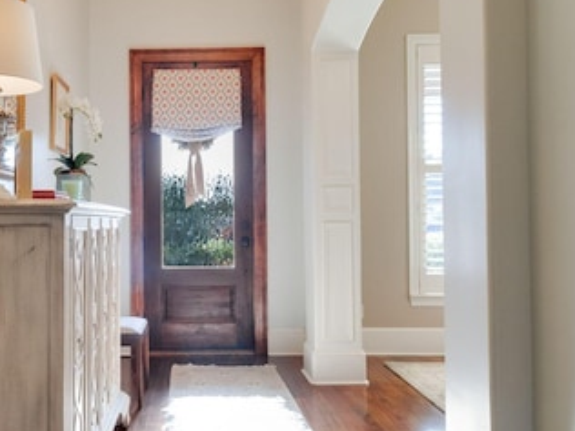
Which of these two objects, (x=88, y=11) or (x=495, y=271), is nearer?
(x=495, y=271)

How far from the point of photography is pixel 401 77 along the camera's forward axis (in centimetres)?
505

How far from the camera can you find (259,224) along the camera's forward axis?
475 centimetres

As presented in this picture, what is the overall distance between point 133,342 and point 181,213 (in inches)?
65.4

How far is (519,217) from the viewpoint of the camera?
5.42 ft

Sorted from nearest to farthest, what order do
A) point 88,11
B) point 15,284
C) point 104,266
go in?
point 15,284
point 104,266
point 88,11

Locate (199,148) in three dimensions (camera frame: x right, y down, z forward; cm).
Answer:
(-75, -56, 476)

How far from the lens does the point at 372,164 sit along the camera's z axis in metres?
5.01

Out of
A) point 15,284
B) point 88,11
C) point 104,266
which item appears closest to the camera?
point 15,284

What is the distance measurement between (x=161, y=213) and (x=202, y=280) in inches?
26.0

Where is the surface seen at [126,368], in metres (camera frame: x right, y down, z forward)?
(-1.19, 1.13, 4.08)

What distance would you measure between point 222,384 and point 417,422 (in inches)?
48.3

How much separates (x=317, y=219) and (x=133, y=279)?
5.19 ft

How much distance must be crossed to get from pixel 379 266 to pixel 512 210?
133 inches

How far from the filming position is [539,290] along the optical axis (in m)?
1.63

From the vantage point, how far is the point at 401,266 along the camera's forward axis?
5.03 meters

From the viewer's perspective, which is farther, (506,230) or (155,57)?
(155,57)

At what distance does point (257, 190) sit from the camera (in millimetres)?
4756

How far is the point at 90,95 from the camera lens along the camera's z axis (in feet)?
14.9

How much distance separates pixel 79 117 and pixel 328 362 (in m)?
2.49

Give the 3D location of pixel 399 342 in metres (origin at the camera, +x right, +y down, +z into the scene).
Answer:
(0.87, 1.04, 4.97)

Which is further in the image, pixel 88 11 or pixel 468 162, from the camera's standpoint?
pixel 88 11

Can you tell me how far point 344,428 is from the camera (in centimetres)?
315
